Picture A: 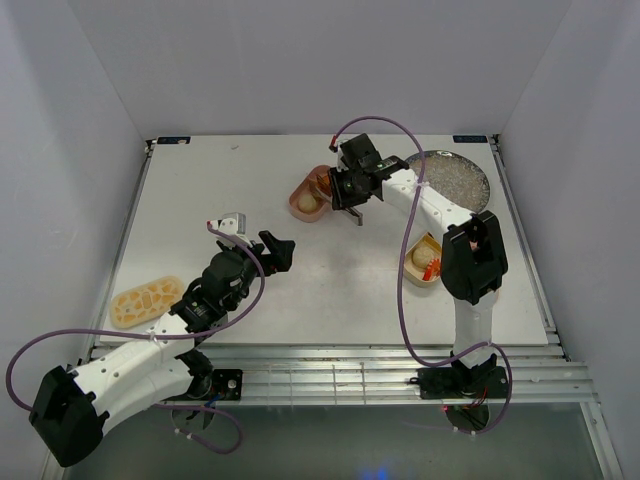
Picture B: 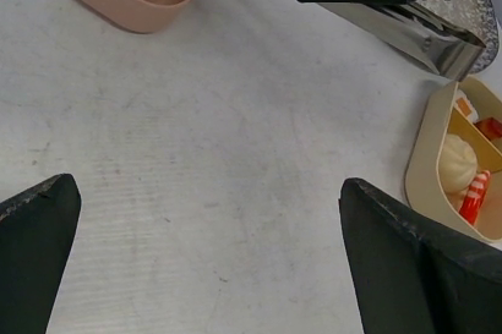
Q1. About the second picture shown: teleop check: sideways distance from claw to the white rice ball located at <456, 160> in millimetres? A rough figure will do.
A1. right 226 mm

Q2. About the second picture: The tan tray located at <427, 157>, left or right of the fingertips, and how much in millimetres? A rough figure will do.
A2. right 196 mm

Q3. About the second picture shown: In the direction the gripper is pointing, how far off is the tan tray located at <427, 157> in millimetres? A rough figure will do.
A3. 187 mm

